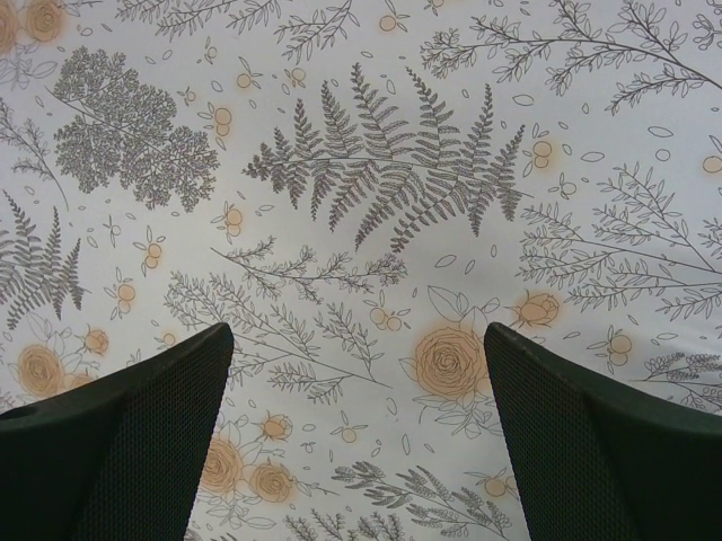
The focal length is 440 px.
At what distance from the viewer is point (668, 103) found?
21.2 cm

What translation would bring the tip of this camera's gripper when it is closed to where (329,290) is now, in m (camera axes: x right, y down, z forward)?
(-0.017, -0.010, 0.112)

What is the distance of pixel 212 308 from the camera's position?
0.279 meters

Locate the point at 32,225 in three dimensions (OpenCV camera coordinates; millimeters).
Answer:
(-228, -34, 303)

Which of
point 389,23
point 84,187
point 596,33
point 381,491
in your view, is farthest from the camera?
point 84,187

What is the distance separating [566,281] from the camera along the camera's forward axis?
0.759 feet

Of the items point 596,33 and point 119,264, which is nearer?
point 596,33

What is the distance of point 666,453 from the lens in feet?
0.198

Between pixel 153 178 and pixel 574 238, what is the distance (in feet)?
0.820

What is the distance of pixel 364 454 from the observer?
0.268 meters

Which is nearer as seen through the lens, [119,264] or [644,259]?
[644,259]

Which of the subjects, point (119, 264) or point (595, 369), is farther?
point (119, 264)

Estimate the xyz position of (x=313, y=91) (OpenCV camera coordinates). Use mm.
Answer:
(-27, -104, 249)

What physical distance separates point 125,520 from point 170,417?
0.075 ft

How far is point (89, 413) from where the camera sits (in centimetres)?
7.5

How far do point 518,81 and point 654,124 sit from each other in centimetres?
6.9

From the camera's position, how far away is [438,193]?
0.791 ft

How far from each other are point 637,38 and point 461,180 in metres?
0.105

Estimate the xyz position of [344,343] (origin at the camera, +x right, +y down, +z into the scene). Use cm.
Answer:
(-1.0, 4.0, 26.3)

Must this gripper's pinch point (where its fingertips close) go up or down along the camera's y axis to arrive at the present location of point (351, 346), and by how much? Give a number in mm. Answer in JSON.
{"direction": "down", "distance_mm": 23}

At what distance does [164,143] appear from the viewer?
27.4 centimetres

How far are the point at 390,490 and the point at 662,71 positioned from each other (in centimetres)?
26.8

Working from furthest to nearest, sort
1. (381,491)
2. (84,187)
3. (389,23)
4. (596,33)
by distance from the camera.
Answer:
1. (84,187)
2. (381,491)
3. (389,23)
4. (596,33)

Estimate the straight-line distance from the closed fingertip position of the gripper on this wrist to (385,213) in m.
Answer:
0.114

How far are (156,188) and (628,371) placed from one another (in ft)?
0.963

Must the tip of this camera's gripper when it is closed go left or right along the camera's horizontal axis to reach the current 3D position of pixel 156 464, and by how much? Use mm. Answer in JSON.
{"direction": "left", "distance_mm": 43}

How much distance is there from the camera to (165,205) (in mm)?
278
